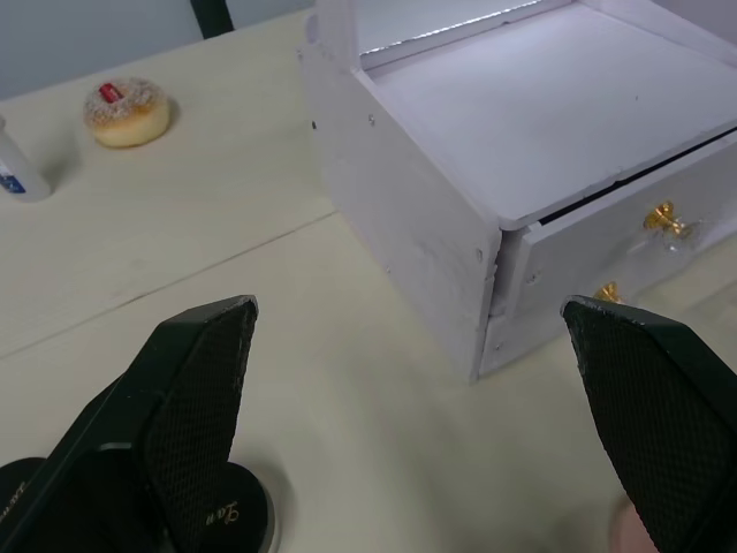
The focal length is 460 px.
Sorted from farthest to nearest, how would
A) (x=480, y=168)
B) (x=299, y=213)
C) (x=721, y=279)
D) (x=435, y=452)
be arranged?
1. (x=299, y=213)
2. (x=721, y=279)
3. (x=435, y=452)
4. (x=480, y=168)

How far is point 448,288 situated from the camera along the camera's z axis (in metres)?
0.21

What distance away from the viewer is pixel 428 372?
0.832 feet

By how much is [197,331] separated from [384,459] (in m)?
0.18

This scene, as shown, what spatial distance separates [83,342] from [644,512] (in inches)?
12.47

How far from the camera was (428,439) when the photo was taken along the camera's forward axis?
230 millimetres

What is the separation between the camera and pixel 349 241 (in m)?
0.33

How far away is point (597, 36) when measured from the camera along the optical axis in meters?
0.24

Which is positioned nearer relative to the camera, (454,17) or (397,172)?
(397,172)

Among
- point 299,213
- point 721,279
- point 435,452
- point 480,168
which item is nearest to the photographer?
point 480,168

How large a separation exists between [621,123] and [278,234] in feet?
0.76

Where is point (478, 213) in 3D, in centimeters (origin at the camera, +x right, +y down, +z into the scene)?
(4.0, -2.0, 15.9)

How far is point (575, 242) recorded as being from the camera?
0.599ft

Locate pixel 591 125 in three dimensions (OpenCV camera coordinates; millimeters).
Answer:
(95, -62, 190)

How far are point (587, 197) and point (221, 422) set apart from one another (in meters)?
0.15

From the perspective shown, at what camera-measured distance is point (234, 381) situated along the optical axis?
88 mm

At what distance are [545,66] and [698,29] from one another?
0.08 metres

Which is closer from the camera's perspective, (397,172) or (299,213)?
(397,172)

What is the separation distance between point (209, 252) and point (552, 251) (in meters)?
0.25

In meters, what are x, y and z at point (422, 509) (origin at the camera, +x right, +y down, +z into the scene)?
(0.026, 0.110, 0.209)

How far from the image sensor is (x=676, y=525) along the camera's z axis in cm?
6.5

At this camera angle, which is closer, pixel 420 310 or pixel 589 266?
pixel 589 266

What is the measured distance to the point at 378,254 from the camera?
0.30 metres
